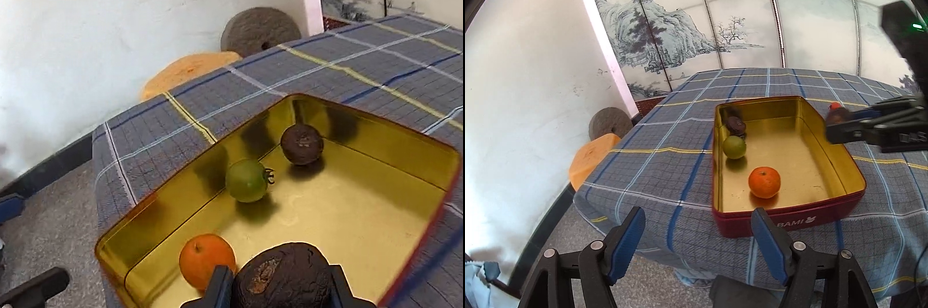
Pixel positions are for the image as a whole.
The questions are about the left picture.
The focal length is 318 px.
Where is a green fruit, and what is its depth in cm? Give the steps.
Position in the image: (247, 180)
Opposite edges: (225, 181), (274, 181)
Size in pixels = 274 - 225 = 49 px
Real size: about 4.0 cm
Depth = focal length * real size / size in pixels = 318 * 4.0 / 49 = 26.0 cm
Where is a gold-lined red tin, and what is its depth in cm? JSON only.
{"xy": [382, 205], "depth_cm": 25.0}
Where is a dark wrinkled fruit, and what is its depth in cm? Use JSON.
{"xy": [281, 299], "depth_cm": 10.0}
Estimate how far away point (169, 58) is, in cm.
149.1
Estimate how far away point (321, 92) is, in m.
0.390
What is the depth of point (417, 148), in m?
0.240
